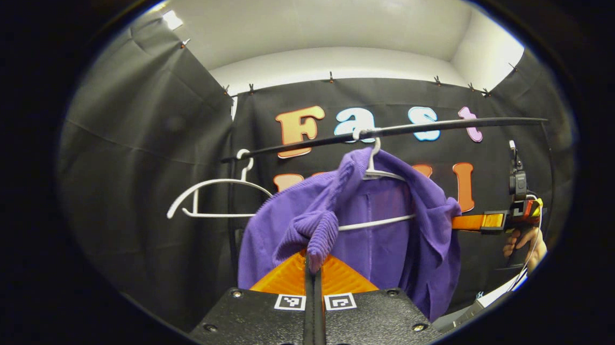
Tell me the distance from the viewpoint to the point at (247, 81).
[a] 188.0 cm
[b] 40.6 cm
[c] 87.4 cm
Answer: a
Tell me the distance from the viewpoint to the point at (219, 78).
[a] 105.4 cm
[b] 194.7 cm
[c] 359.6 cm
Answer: b
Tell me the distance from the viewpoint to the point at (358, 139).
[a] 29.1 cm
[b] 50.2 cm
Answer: a
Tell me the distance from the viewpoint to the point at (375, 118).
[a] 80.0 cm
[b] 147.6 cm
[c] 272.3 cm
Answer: a
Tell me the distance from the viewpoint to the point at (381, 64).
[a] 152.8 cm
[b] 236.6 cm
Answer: a
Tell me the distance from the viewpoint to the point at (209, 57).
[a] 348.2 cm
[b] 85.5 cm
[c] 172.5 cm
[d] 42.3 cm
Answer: c
